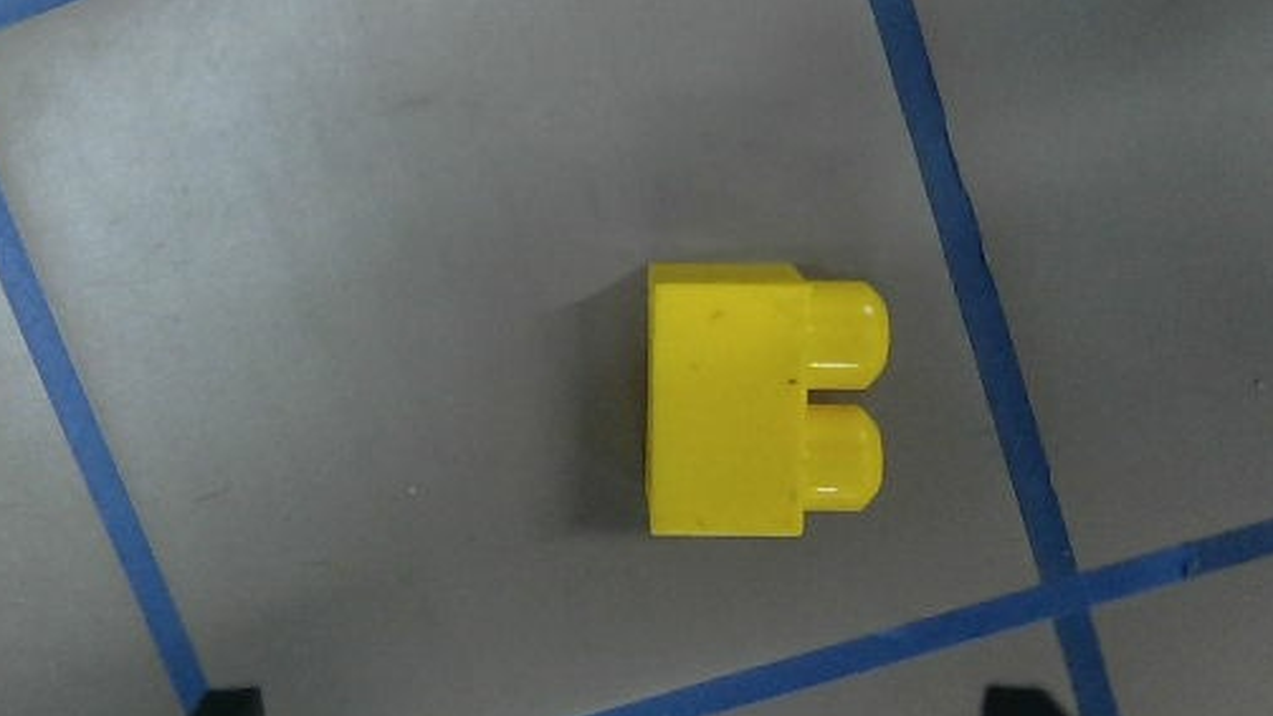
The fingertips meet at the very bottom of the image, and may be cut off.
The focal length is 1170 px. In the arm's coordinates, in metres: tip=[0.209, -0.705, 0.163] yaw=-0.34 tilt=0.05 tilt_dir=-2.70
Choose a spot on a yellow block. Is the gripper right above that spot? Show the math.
Yellow block: pixel (745, 340)
Going straight down, the gripper lands at: (611, 410)
Error right in the picture: about 0.031 m
Error up in the picture: about 0.025 m
Picture right, in the arm's axes = (cos(yaw), sin(yaw)) = (cos(-0.34), sin(-0.34)) = (0.943, -0.333)
Picture up, in the arm's axes = (-sin(yaw), cos(yaw)) = (0.333, 0.943)
Move = error right * picture right + error up * picture up = 0.031 * (0.943, -0.333) + 0.025 * (0.333, 0.943) = (0.038, 0.013) m
Target = tip + move = (0.209, -0.705) + (0.038, 0.013) = (0.247, -0.692) m
Length of the move = sqrt(0.038^2 + 0.013^2) = 0.040 m
Lined up (within 0.02 m)? 0.040 >= 0.02, so no
